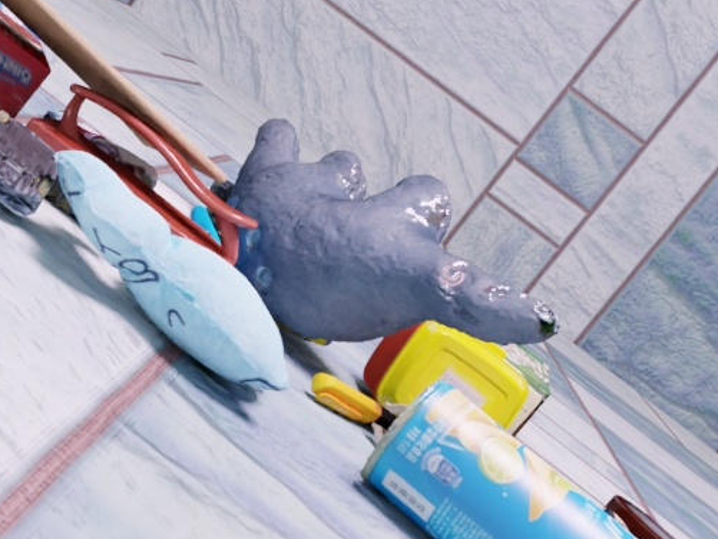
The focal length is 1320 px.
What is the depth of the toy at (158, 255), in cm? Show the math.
Edges: (55, 175), (288, 383)
True span parallel to the image plane ≈ 16.3 cm
Span in pixels = √((288 − 55)² + (383 − 175)²) = 312 px
Depth = focal length × true span ÷ span in pixels = 1320 × 16.3 ÷ 312 = 69.0 cm
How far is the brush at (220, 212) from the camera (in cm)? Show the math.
Edges: (31, 117), (237, 259)
True span parallel to the image plane ≈ 15.0 cm
Span in pixels = √((237 − 31)² + (259 − 117)²) = 250 px
Depth = focal length × true span ÷ span in pixels = 1320 × 15.0 ÷ 250 = 79.2 cm
